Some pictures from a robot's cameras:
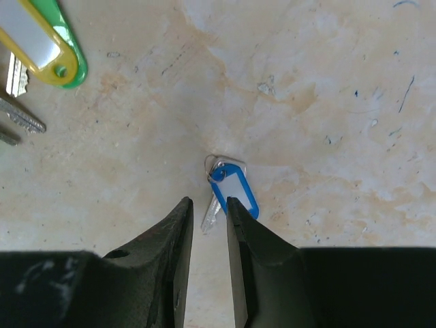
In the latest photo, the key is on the left.
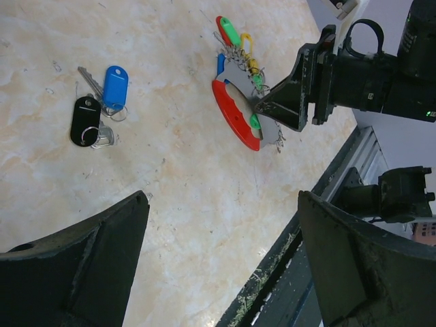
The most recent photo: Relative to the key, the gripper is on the right.
